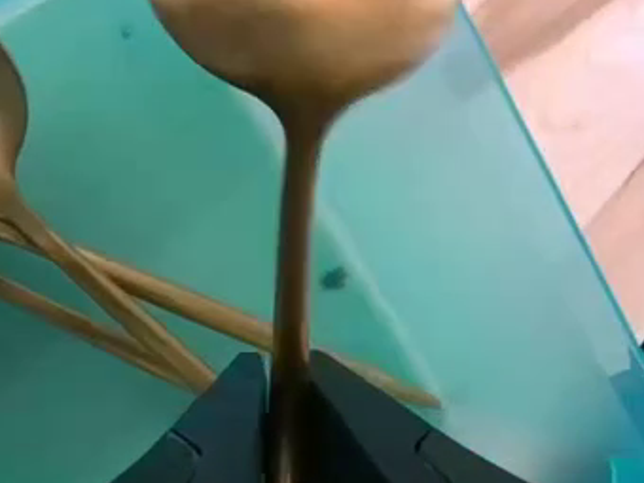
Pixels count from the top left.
Of the two, the spot at <521, 10> and the spot at <332, 72>, which one is farther back?
The spot at <521, 10>.
What's the spatial distance between the slim gold spoon @ <298, 42> and the spot at <521, 10>, in mm? A rough figure will do.
Approx. 151mm.
The spot at <387, 158> is how far from the camera, in mm? A rough figure will do.
Approx. 181mm.
The spot at <86, 235> or the slim gold spoon @ <298, 42>: which one is farther away from the camera?
The spot at <86, 235>.
